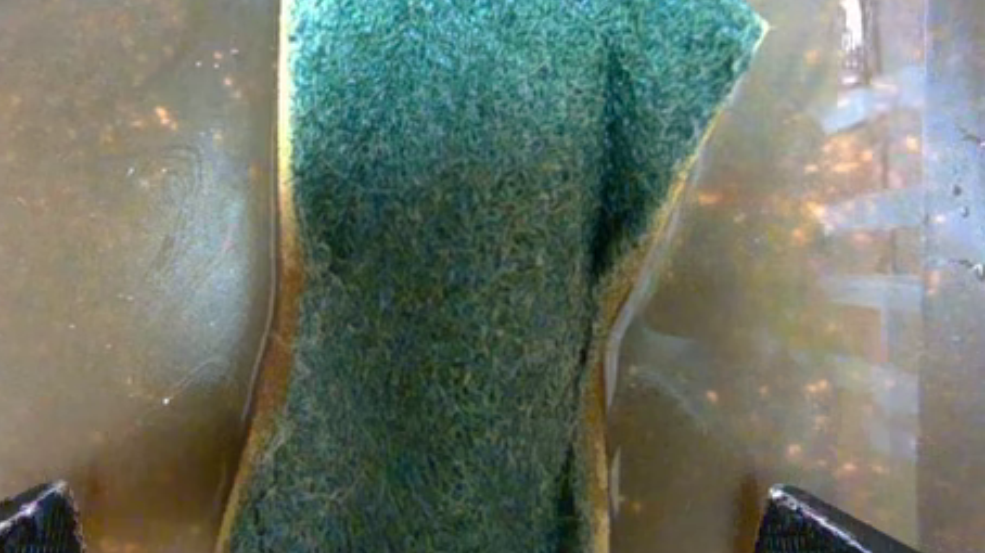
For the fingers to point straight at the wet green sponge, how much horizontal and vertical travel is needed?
Right by 12 millimetres / up by 59 millimetres.

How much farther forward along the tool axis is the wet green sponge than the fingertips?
~10 millimetres.

